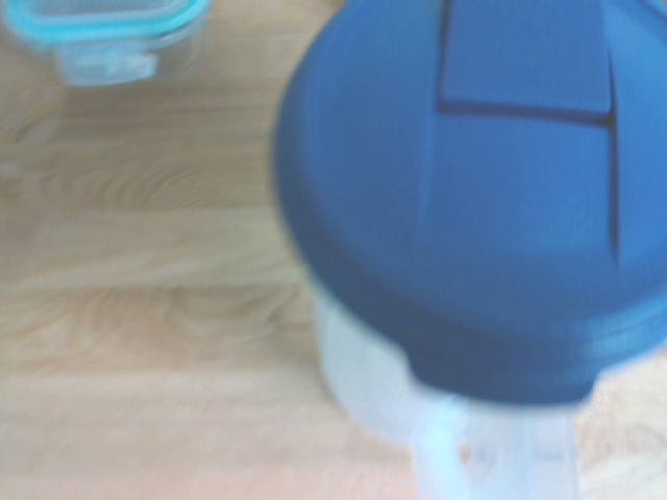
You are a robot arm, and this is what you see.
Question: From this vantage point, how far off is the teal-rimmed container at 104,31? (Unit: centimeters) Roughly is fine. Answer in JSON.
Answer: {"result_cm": 41}

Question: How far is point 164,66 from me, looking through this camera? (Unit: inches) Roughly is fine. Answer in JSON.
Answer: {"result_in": 18}

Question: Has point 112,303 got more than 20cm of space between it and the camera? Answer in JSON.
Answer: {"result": true}

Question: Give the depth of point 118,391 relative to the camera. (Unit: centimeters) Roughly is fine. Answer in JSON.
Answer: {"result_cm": 37}

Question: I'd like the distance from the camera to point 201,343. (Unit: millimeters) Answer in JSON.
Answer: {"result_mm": 387}

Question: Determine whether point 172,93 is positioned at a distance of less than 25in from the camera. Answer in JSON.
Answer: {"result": true}

